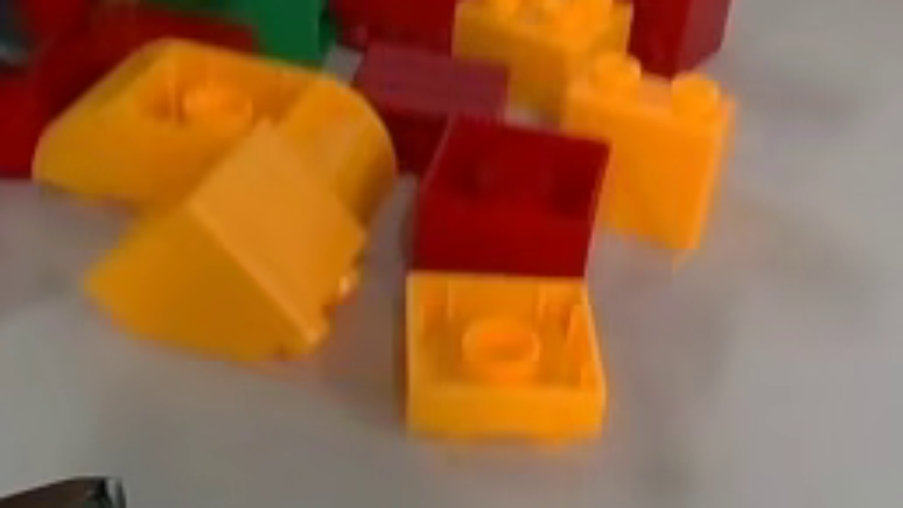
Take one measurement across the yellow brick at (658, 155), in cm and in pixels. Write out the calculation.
True size ≈ 3.1 cm
Edge pixels: (564, 129), (719, 172)
Size in the image = sqrt((719 - 564)^2 + (172 - 129)^2) = 161 px
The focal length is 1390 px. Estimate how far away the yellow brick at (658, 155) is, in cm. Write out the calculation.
Distance = focal length * true size / size in the image = 1390 * 3.1 / 161 = 26.8 cm
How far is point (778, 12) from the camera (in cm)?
38.2
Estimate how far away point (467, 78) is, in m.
0.288
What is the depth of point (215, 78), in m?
0.260
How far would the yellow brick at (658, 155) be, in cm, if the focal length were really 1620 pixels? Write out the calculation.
Distance = focal length * true size / size in the image = 1620 * 3.1 / 161 = 31.2 cm
